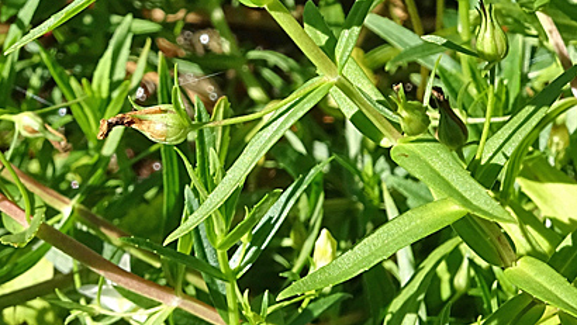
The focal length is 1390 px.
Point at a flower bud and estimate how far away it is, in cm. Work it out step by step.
Position in the image: (151, 124)
Endpoints: (100, 123), (189, 125)
Size in pixels = sqrt((189 - 100)**2 + (125 - 123)**2) = 89 px
Actual size ~ 1.3 cm
Distance = focal length * actual size / size in pixels = 1390 * 1.3 / 89 = 20.3 cm
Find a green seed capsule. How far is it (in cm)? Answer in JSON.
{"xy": [490, 35], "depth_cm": 21.5}
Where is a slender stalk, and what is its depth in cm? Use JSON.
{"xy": [553, 34], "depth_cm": 24.7}
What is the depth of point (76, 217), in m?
0.264
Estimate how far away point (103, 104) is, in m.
0.300
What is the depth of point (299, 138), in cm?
31.8
